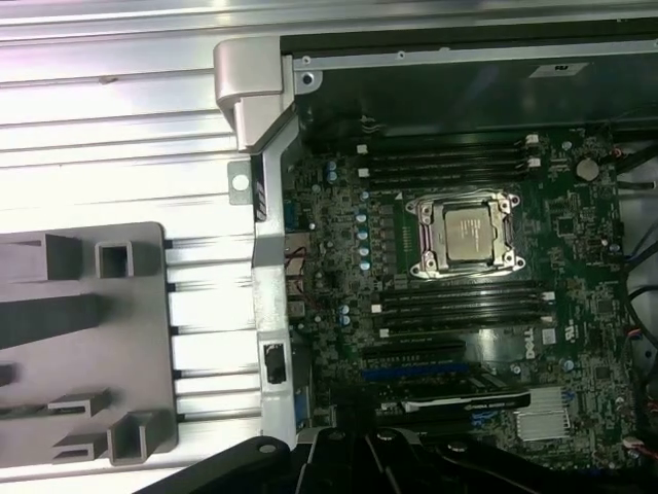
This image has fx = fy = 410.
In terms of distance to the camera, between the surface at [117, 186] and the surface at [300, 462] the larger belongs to the surface at [117, 186].
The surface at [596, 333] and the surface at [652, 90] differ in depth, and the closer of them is the surface at [652, 90].
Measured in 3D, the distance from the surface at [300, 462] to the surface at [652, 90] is 34.0 centimeters.
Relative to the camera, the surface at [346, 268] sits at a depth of 35.7 centimeters.
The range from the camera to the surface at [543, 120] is 35.1 centimeters.
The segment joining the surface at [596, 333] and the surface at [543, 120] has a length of 19.4 centimeters.
